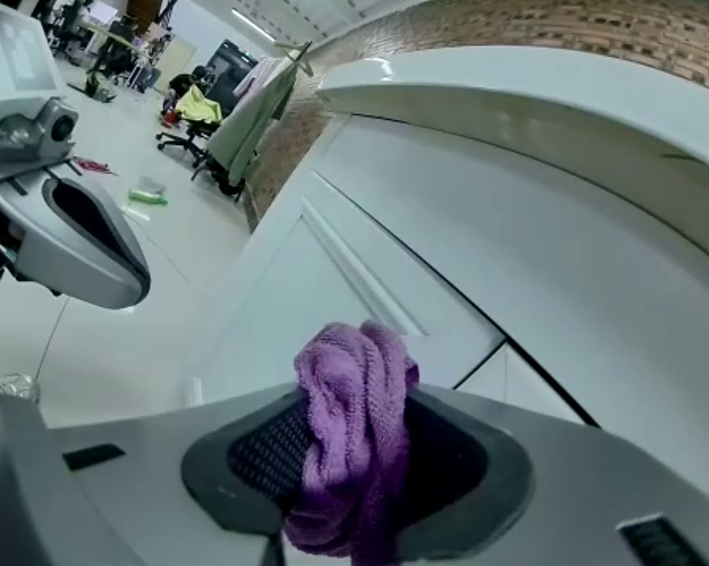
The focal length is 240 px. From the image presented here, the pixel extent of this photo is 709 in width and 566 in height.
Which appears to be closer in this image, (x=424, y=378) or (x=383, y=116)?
(x=424, y=378)

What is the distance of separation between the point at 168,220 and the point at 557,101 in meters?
1.510

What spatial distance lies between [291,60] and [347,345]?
7.789ft

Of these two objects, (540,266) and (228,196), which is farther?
(228,196)

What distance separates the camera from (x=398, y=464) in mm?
78

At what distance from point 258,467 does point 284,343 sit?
6.58 inches

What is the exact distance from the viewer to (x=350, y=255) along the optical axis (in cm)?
19.4

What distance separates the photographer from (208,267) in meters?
1.042

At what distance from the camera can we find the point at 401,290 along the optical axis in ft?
0.502

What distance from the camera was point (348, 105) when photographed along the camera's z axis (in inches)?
9.70

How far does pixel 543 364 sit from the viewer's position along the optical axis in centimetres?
8.8

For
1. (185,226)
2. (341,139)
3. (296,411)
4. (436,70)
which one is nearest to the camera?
(296,411)

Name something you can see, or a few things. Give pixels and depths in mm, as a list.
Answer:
- cloth (355,437): 82 mm

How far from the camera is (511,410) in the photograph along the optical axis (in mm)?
69

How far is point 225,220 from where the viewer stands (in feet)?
5.117

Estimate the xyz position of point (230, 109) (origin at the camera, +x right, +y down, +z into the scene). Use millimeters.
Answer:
(-1289, -1758, 1944)

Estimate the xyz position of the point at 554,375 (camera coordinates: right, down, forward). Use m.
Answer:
(0.087, 0.042, 0.083)

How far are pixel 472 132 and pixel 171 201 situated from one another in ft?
5.572
